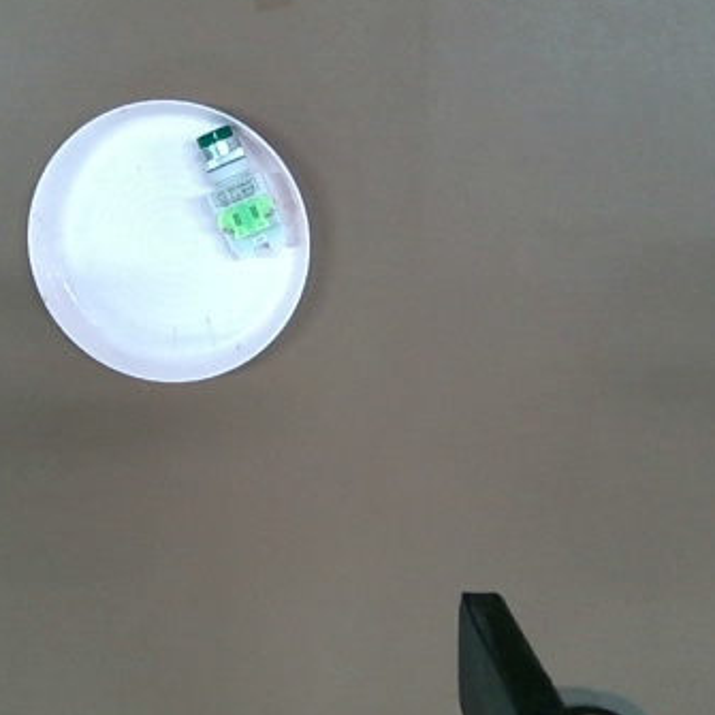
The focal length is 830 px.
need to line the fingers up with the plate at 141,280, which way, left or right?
Left.
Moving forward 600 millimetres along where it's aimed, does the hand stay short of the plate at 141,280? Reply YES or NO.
NO.
